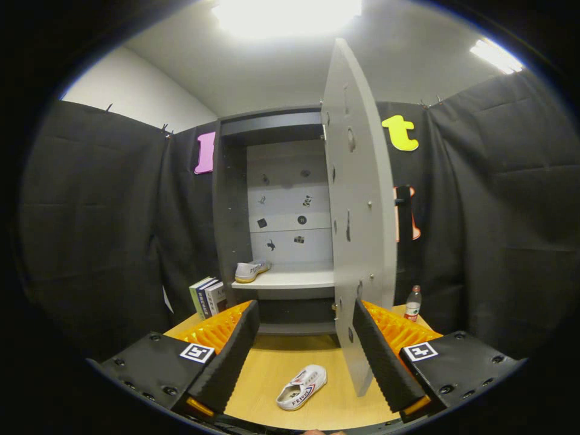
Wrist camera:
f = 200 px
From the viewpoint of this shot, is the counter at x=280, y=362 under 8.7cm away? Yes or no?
no

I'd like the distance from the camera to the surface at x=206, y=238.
roughly 22.7cm

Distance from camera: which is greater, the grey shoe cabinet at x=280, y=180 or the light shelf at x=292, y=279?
the grey shoe cabinet

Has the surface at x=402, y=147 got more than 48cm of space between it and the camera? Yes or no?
no

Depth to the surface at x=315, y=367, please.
roughly 9.7cm

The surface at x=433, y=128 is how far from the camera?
roughly 18.0cm

